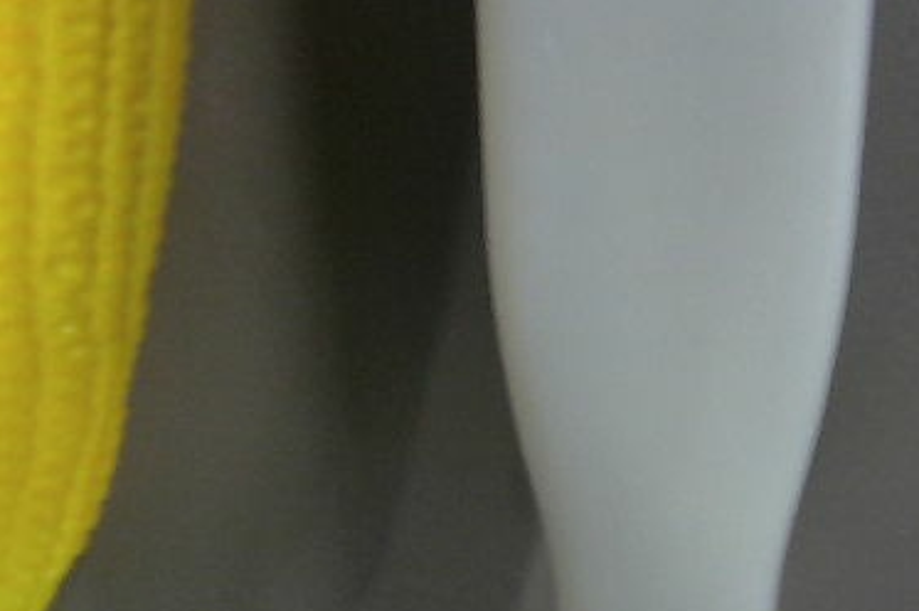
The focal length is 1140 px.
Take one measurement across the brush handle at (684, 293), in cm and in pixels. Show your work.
Physical size ≈ 3.3 cm
Endpoints: (496, 293), (843, 293)
Apparent size = 843 - 496 = 347 px
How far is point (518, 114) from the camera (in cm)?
10.2
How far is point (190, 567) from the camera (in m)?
0.188
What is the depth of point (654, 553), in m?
0.109
